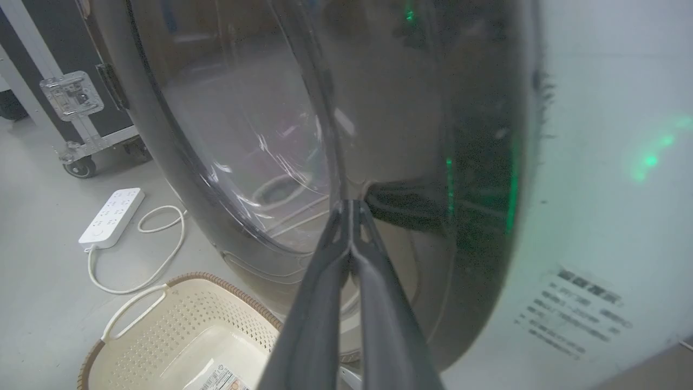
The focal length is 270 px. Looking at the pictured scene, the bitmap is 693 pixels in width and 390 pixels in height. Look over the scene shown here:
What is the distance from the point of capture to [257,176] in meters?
0.358

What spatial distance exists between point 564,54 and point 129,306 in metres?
0.591

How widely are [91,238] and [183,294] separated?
1.603 feet

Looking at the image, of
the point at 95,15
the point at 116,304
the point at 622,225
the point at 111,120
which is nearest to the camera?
the point at 622,225

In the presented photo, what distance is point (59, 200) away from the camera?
2.983 ft

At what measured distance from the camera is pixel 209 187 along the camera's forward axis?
36.7 centimetres

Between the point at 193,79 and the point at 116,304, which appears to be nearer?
the point at 193,79

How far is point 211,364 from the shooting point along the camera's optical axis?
1.664 ft

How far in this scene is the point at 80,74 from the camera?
2.530 feet

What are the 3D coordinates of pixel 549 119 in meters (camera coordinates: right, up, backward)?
(0.063, 0.023, -0.079)

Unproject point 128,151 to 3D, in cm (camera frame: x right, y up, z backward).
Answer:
(-85.9, 16.9, -102.4)

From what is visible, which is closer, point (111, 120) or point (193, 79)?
point (193, 79)

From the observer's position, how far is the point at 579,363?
0.369 feet

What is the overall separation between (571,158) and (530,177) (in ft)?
0.041

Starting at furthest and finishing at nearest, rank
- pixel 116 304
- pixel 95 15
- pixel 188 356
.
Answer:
pixel 116 304, pixel 188 356, pixel 95 15

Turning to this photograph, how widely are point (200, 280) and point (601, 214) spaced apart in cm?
56.1

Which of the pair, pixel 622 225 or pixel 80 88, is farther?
pixel 80 88

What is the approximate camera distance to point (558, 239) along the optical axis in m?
0.094

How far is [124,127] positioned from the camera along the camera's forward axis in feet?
3.051

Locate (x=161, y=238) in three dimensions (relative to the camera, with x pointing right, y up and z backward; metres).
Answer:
(-0.541, -0.132, -0.766)

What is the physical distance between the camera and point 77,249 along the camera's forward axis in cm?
73.7

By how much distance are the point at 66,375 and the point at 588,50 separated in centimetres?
86.1

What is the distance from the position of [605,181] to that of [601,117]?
2.0 cm
